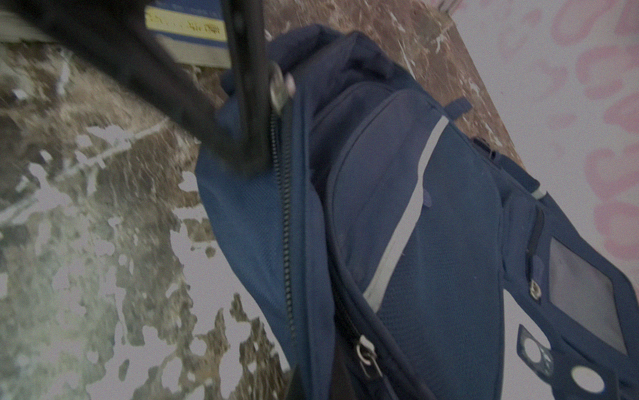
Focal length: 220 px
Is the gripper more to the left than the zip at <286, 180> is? Nope.
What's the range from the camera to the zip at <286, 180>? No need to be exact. Roughly 0.08 meters.
